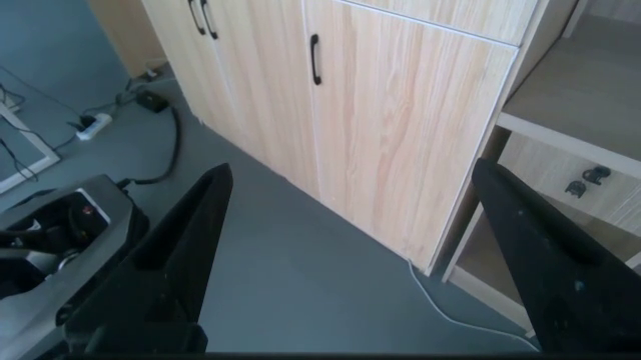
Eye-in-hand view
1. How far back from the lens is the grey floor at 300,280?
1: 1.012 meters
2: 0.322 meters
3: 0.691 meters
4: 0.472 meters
1
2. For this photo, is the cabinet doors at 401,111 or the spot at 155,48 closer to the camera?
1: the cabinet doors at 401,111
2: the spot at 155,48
1
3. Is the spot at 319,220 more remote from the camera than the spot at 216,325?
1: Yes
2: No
1
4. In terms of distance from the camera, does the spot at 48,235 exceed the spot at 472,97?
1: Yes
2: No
1
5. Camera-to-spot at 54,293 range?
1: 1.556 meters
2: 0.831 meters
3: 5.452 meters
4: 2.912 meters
2
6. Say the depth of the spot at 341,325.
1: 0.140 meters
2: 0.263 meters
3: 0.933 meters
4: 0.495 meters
3
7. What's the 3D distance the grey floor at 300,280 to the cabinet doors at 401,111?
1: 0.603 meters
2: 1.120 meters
1
